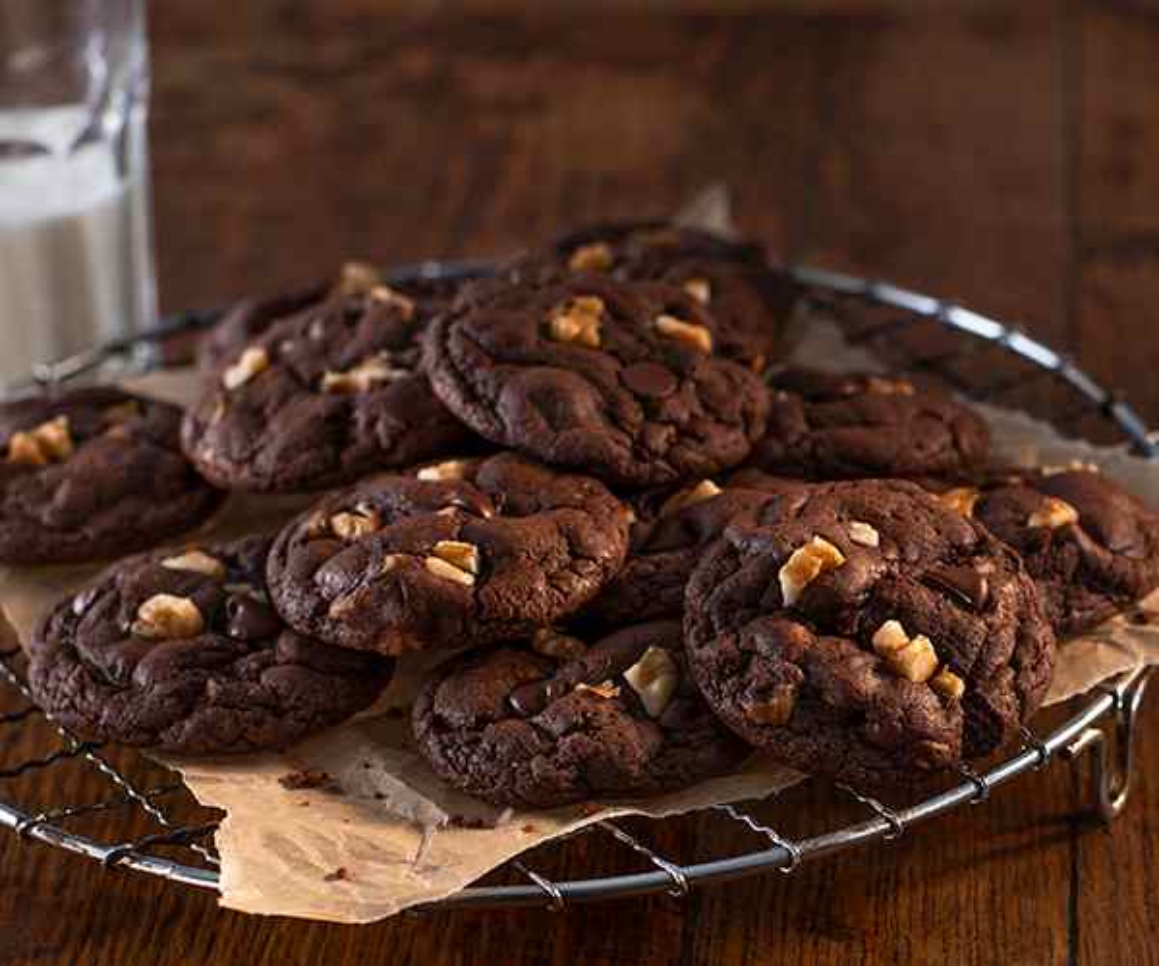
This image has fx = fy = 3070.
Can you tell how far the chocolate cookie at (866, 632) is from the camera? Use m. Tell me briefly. In this image, the depth of the chocolate cookie at (866, 632) is roughly 0.603 m.
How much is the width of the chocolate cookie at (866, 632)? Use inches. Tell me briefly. Edge to edge, the chocolate cookie at (866, 632) spans 2.9 in.
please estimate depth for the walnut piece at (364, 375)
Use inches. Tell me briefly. From where the picture was taken, the walnut piece at (364, 375) is about 26.9 in away.
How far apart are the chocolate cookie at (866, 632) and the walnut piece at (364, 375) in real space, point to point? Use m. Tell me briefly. From the chocolate cookie at (866, 632) to the walnut piece at (364, 375) it is 0.142 m.
